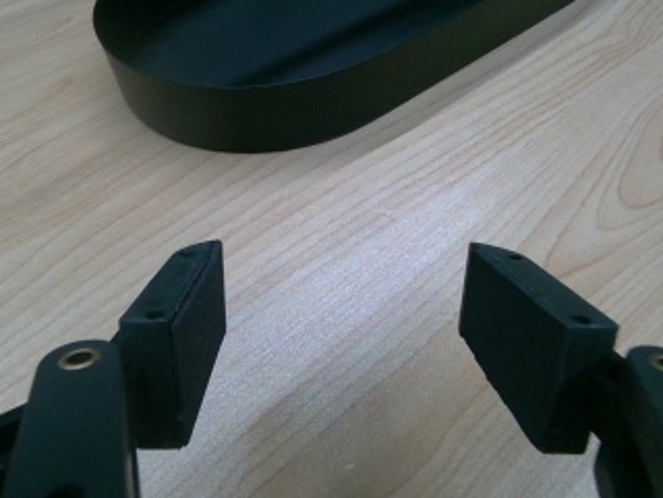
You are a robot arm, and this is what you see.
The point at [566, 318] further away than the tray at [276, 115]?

No

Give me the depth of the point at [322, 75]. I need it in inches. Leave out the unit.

6.4

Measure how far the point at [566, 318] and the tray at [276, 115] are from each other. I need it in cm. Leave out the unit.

12.8

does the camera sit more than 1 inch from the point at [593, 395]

Yes

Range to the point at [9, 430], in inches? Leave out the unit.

2.3

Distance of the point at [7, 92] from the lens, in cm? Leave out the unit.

21.0

